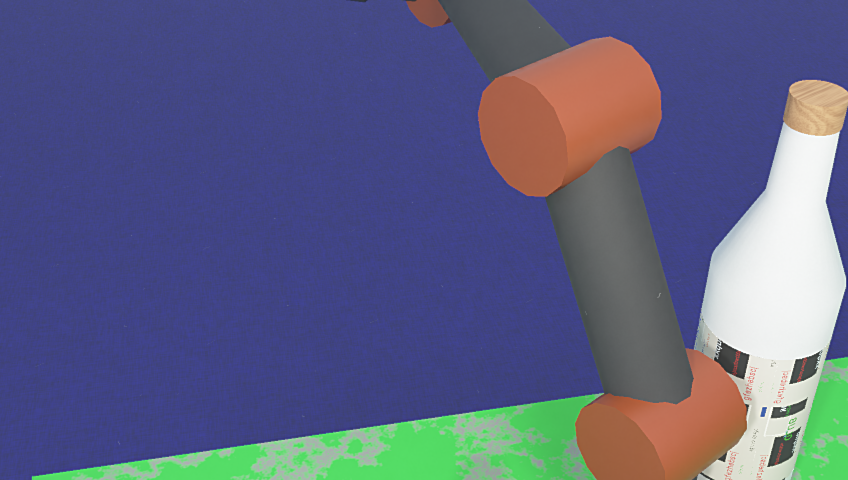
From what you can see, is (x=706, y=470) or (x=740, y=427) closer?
(x=740, y=427)

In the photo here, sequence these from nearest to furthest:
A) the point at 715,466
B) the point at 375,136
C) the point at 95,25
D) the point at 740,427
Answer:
the point at 740,427, the point at 715,466, the point at 375,136, the point at 95,25

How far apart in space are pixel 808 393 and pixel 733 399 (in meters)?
0.08

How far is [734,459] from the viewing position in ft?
2.14

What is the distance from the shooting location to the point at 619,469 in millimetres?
576

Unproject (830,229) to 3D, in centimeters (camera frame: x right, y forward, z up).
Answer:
(22.5, 58.0, 0.6)

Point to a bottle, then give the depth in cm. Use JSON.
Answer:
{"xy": [779, 291], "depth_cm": 57.9}

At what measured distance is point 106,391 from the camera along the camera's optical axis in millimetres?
1789

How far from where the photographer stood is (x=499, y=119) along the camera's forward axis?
541mm

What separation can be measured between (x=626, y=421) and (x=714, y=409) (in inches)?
2.09

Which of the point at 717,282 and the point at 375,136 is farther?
the point at 375,136

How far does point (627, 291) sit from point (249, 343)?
141.4 centimetres

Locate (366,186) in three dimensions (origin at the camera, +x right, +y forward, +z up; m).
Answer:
(-0.127, 2.313, 0.118)

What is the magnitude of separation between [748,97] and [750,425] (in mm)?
2154

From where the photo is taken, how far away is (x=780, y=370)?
0.60m

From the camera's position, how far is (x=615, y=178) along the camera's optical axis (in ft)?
1.76

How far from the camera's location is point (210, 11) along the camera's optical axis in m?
3.11

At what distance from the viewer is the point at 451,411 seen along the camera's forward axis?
1.74 meters
